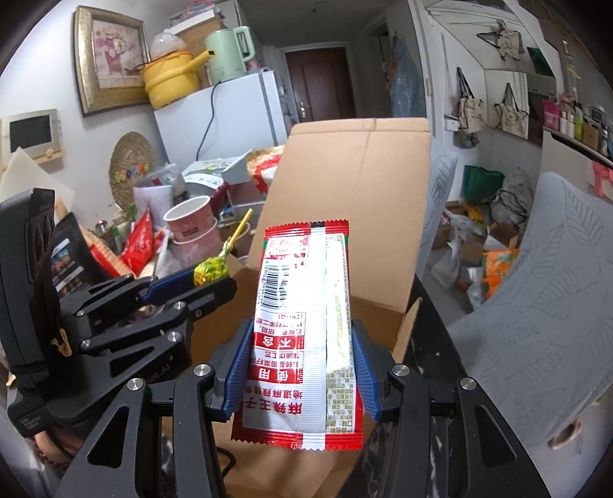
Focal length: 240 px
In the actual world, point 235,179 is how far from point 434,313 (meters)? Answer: 0.451 meters
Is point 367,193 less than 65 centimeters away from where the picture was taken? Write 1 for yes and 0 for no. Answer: 1
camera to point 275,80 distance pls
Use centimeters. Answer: 67.8 centimeters
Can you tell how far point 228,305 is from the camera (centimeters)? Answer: 32.6 centimeters
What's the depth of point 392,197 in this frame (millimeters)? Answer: 252 millimeters
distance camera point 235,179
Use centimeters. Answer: 46.3 centimeters
